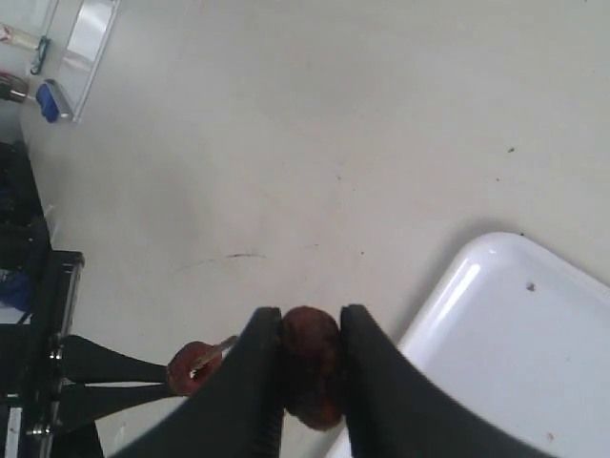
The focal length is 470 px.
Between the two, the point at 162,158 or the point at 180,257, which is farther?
the point at 162,158

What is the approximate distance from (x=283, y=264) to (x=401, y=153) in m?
0.150

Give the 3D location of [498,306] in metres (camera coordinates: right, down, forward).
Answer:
(0.114, 0.056, 0.276)

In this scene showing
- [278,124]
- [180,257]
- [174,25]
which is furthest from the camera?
[174,25]

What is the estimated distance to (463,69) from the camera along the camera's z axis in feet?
1.096

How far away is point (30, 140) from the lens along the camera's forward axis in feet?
4.636

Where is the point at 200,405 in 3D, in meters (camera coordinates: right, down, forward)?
(-0.017, 0.031, 0.076)

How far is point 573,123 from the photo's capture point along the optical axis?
0.887 feet

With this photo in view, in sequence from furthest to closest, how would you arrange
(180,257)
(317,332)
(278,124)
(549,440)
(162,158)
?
(162,158) → (180,257) → (278,124) → (549,440) → (317,332)

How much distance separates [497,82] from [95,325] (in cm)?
65.0

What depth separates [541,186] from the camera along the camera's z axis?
0.275 meters

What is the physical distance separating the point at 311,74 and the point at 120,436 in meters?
0.486

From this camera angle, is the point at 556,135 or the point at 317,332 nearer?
the point at 317,332

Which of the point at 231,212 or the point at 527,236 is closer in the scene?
the point at 527,236

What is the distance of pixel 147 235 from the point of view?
65.7 centimetres

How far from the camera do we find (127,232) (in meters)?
0.714

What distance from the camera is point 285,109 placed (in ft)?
1.587

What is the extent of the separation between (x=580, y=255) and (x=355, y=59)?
0.833ft

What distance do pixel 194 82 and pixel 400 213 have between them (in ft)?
1.397

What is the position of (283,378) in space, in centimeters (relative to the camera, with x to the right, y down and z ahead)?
(-0.5, 3.8, 10.7)

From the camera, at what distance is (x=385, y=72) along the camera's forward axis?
390 millimetres

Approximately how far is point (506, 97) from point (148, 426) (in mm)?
502

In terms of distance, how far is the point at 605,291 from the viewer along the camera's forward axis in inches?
9.19
